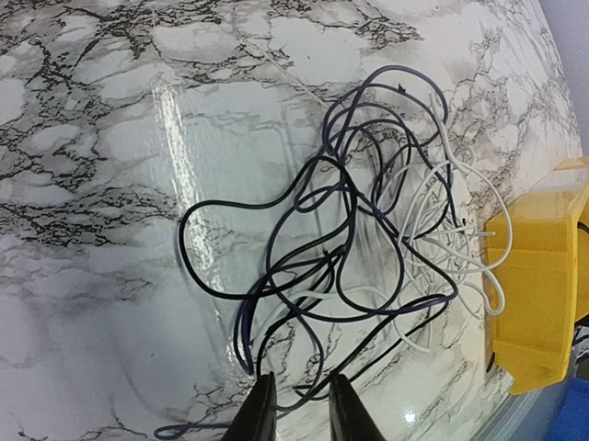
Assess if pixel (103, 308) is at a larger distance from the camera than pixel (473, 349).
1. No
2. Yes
1
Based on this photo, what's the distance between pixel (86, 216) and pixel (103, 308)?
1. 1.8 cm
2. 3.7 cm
2
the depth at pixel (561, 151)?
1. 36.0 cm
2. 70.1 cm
1
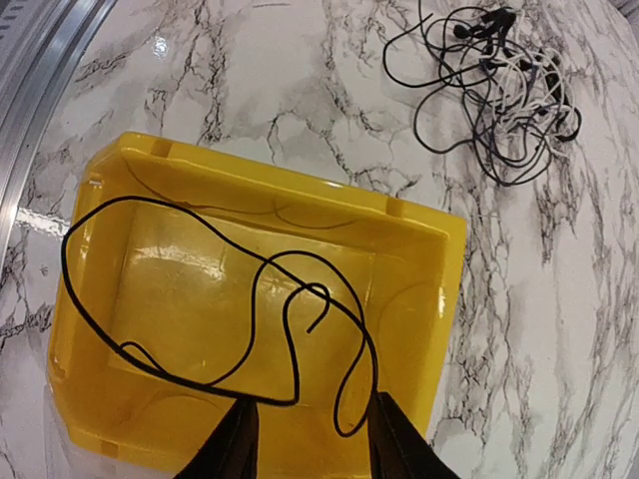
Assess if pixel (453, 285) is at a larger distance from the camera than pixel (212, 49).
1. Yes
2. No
2
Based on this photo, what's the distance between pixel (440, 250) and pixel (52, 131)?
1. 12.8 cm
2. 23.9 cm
2
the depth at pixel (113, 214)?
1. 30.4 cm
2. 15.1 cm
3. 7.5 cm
2
